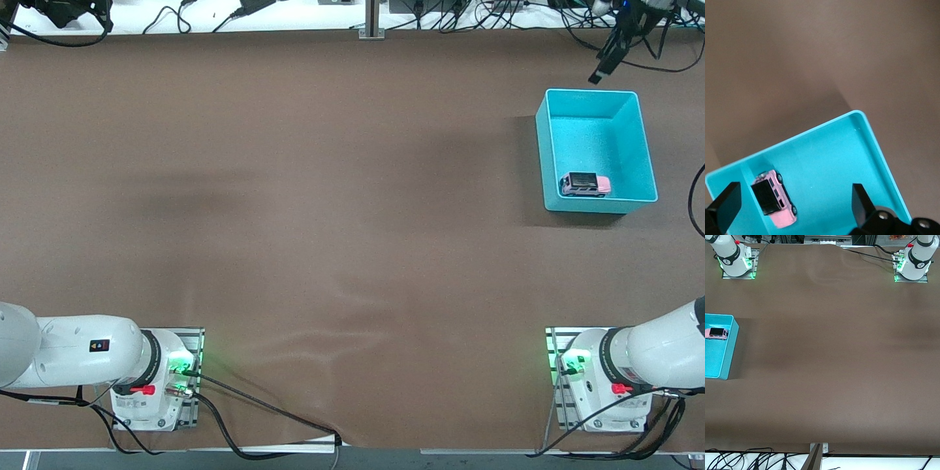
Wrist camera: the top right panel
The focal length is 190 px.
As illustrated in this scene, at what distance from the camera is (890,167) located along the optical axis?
404 mm

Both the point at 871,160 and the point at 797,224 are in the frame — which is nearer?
the point at 871,160

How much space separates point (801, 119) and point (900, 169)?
234mm

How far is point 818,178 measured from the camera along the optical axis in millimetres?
420

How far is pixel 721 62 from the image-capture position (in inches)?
17.11

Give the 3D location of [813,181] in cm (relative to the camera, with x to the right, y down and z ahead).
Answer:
(-2.0, 14.4, 42.2)

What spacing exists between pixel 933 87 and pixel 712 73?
1.608 feet

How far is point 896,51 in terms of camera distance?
15.36 inches

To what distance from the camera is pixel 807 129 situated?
16.48 inches

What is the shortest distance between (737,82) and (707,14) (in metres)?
0.180

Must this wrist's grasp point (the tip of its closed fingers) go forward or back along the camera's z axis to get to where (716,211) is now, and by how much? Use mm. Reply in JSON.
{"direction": "back", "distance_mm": 54}

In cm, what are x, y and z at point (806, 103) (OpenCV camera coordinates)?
(-3.7, -3.1, 41.6)

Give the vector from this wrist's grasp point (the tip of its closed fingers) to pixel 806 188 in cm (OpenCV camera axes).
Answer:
(-1.5, 10.0, 26.2)

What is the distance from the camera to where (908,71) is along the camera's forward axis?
39.0 cm

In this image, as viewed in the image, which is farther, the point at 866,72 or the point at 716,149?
the point at 716,149

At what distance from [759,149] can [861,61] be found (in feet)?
0.979

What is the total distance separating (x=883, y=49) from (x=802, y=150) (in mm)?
272

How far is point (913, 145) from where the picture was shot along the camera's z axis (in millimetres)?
396

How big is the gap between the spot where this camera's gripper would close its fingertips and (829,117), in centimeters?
25.9

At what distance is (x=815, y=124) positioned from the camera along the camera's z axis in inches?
16.39

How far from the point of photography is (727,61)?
1.420 ft

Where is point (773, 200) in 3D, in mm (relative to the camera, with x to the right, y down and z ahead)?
(-101, 170, 380)

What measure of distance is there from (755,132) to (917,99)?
357 millimetres

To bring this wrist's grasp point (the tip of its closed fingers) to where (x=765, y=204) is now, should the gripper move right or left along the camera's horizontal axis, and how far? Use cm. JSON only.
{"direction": "left", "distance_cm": 9.5}
